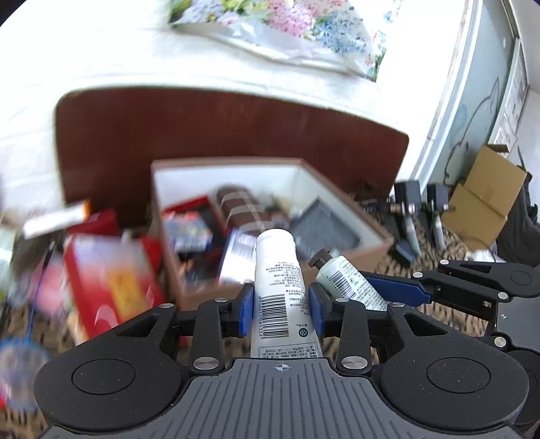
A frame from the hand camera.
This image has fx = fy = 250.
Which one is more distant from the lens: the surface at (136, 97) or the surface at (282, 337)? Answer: surface at (136, 97)
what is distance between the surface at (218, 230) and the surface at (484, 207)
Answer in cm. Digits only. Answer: 135.6
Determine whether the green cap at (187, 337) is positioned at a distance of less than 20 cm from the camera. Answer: green cap not visible
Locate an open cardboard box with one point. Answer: (360, 254)
